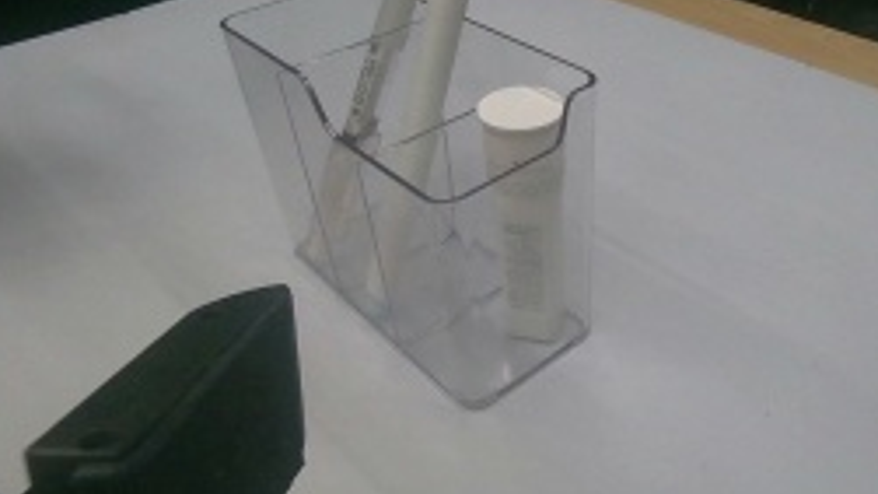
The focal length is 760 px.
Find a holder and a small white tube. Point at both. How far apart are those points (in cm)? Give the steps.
Holder: at (414, 239), depth ≈ 22.0 cm
Small white tube: at (522, 110), depth ≈ 22.8 cm
Gap in the image plane ≈ 5.0 cm
Depth gap = 22.8 - 22.0 = 0.8 cm
Distance = sqrt(gap in the image plane^2 + depth gap^2) = sqrt(5.0^2 + 0.8^2) = 5.1 cm
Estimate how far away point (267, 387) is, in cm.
8.1
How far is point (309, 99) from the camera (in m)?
0.23
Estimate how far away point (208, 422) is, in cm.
6.9
